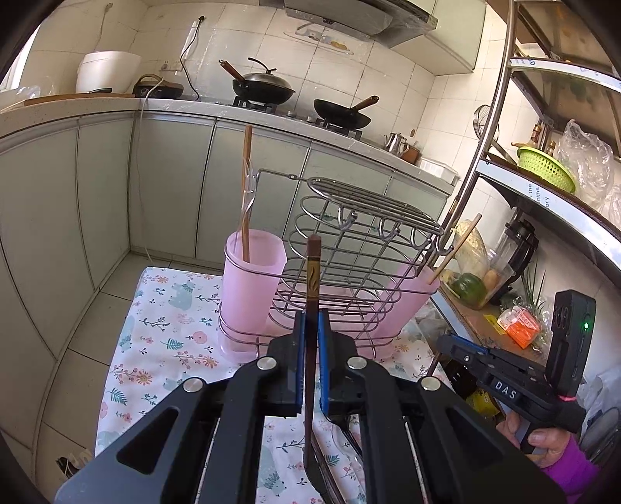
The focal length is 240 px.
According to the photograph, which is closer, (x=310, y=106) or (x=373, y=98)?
(x=373, y=98)

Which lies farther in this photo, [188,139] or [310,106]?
[310,106]

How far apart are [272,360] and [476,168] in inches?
27.99

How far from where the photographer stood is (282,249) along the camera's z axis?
233 millimetres

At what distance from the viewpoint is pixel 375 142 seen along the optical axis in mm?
1413

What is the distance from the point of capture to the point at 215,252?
1063 millimetres

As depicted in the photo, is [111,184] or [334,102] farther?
[334,102]

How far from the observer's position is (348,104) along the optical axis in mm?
1261

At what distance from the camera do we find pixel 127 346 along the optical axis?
22.1cm

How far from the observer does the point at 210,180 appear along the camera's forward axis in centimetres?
87.8

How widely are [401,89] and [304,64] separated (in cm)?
65.3

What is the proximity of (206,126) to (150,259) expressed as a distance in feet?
2.286

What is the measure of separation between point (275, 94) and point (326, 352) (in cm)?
117.1

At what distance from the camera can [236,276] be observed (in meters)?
0.210

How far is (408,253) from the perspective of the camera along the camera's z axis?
1.246 m

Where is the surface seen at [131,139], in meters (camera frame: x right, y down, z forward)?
(-0.742, -0.482, 0.694)

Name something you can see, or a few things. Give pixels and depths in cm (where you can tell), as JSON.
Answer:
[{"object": "floral cloth", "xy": [163, 329], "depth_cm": 27.0}, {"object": "stove", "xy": [257, 106]}, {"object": "brown chopstick", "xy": [244, 179], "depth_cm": 21.0}, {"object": "wire utensil rack", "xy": [349, 251]}, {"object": "dark chopstick", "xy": [312, 279], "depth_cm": 10.9}]

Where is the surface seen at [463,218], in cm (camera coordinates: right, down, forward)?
(73.0, -18.3, 97.4)
